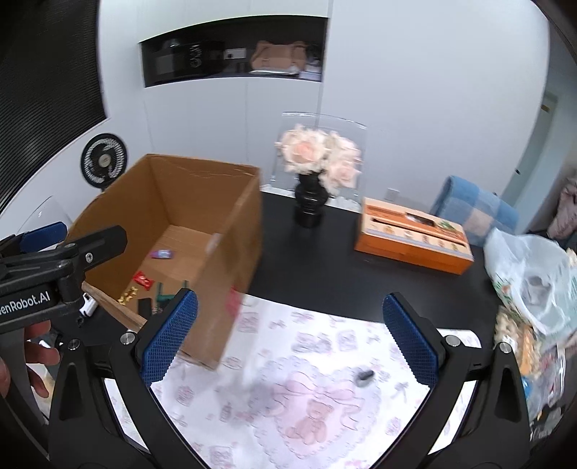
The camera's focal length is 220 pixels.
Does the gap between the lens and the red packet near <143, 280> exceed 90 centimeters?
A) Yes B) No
B
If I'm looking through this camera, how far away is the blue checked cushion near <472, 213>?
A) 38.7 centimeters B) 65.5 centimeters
B
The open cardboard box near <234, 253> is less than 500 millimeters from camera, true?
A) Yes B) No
A
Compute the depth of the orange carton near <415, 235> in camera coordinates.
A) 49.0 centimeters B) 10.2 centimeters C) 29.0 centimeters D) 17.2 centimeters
A
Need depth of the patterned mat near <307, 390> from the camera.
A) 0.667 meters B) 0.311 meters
B
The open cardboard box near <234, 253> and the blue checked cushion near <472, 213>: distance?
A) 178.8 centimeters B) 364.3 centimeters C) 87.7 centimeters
C
